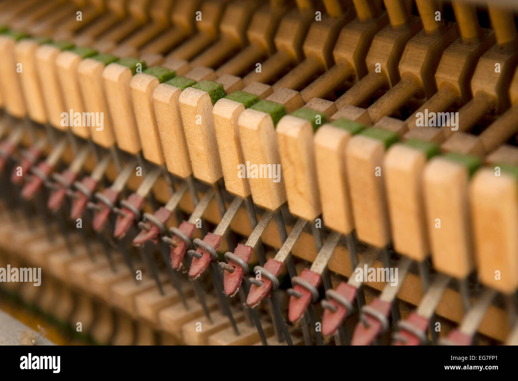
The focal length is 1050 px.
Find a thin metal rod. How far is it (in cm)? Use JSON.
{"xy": [262, 262], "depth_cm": 32.7}
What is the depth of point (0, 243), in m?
0.440
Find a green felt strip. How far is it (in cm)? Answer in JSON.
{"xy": [424, 147], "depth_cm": 26.4}
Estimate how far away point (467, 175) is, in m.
0.255
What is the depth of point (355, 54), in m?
0.321
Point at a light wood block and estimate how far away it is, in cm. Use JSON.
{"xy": [450, 217], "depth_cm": 25.7}
